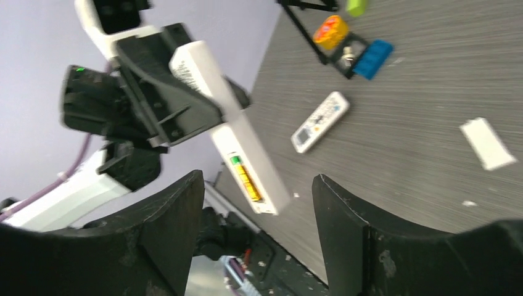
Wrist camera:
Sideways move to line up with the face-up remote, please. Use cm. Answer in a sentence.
It's 12.9 centimeters right.
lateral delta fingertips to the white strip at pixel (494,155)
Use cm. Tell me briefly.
About 26.6 centimeters right, I think.
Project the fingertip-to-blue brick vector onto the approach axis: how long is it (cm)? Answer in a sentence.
The blue brick is 32.7 centimeters ahead.
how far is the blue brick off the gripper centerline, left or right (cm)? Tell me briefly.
19.7 centimeters right, more or less.
